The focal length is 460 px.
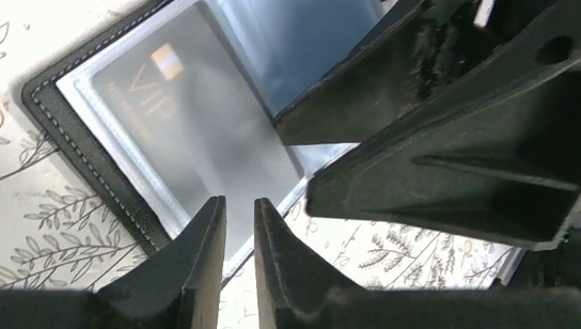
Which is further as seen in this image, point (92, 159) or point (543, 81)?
point (92, 159)

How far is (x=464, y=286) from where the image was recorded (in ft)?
1.048

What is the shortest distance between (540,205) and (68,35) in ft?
0.535

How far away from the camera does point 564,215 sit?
0.150 meters

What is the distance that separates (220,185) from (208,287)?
3.58 inches

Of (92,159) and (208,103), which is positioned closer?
(92,159)

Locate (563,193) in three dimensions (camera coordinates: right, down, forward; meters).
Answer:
(0.083, 0.009, 0.149)

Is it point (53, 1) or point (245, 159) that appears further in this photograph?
point (245, 159)

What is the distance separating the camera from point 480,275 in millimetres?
334

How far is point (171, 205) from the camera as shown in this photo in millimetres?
170

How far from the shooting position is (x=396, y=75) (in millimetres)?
180

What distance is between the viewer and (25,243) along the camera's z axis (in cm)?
13.7

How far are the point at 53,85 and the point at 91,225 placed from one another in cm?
4.8

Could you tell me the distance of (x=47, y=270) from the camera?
0.465ft

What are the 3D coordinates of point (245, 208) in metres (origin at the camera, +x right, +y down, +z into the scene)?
(-0.019, 0.018, 0.186)

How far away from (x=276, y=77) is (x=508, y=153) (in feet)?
0.297

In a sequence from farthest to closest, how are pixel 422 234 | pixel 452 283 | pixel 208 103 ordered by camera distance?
1. pixel 452 283
2. pixel 422 234
3. pixel 208 103

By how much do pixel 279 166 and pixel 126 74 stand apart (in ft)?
0.244

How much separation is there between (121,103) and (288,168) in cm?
7.8

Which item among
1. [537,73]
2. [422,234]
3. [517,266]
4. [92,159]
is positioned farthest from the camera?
[517,266]

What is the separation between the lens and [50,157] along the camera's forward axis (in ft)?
0.461

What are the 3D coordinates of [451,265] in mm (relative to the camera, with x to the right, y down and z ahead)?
(102, 64, 307)

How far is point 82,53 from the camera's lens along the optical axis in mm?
145
